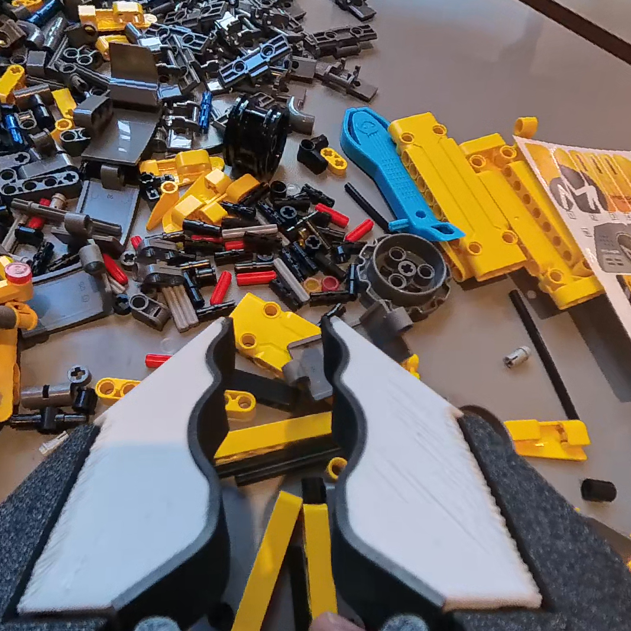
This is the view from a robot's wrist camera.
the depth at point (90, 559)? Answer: 6 cm
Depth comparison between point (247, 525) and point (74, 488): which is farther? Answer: point (247, 525)
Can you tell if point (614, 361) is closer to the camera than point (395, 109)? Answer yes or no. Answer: yes
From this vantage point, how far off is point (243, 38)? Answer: 26 cm
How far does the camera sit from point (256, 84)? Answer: 26 cm
